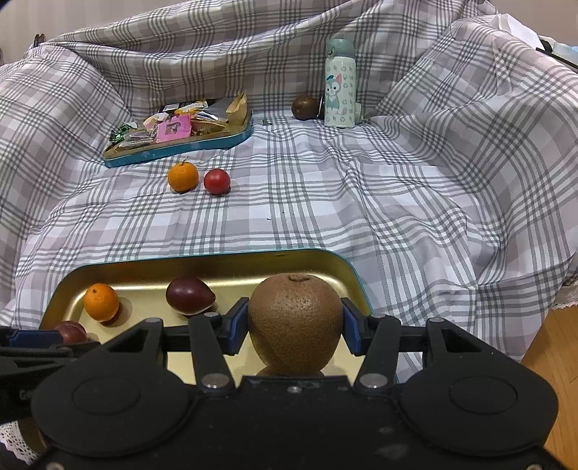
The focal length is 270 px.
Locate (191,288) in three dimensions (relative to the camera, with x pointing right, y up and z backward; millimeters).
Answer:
(-90, -43, -217)

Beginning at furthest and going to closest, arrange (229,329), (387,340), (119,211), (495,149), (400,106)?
1. (400,106)
2. (119,211)
3. (495,149)
4. (229,329)
5. (387,340)

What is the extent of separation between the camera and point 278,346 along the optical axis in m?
0.110

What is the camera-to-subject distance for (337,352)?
20.3 centimetres

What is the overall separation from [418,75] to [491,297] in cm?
41.5

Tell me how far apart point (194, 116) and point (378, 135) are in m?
0.360

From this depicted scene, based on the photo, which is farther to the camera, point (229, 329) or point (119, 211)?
point (119, 211)

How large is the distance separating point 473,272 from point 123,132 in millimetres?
646

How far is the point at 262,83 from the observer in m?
0.534

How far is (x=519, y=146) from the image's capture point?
0.225 m

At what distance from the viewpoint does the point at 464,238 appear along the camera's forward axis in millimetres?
251

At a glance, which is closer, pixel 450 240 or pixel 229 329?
pixel 229 329

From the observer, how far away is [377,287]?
0.799 ft

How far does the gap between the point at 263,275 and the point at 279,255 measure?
0.027m

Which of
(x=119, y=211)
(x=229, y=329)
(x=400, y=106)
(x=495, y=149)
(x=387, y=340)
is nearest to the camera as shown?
(x=387, y=340)

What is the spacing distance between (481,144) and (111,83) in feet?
2.572

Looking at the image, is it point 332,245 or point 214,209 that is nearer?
point 332,245

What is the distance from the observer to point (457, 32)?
321mm

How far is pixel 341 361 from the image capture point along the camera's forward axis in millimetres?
197

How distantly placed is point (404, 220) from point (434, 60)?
356mm

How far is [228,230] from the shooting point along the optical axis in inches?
11.10

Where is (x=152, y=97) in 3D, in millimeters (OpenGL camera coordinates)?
(-347, 339, -519)

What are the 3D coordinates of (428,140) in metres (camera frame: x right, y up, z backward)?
(0.217, 0.162, -0.389)
